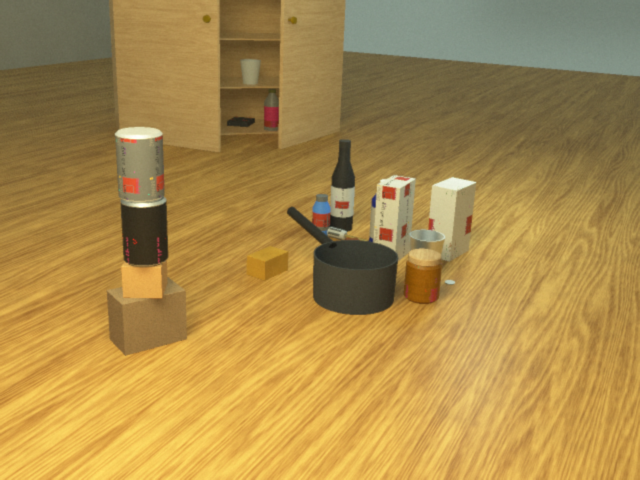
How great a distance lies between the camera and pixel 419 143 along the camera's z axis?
2.965 meters

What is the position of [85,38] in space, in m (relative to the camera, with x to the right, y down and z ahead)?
(-1.592, -1.368, 5.078)

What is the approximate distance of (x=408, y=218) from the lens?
173.6 centimetres

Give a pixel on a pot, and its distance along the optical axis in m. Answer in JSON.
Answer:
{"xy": [350, 283], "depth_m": 1.426}

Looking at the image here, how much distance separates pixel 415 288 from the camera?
149.7cm

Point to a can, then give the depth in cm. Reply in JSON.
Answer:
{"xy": [140, 164], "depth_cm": 117.6}

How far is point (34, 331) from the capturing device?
4.381ft

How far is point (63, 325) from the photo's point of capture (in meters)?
1.362

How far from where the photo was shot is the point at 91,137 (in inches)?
112.08

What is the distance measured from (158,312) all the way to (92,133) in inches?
72.03

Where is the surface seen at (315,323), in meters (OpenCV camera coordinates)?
(-0.008, 0.157, 1.408)

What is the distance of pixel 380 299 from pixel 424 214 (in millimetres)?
675

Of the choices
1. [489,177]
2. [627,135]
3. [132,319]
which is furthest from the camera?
[627,135]

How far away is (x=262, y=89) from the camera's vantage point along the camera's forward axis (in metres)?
3.265

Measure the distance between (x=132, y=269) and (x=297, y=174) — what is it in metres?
1.253

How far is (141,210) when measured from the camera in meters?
1.199

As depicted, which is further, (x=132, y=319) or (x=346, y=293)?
(x=346, y=293)

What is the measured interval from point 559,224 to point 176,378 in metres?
1.247

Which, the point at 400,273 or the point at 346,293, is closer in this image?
the point at 346,293
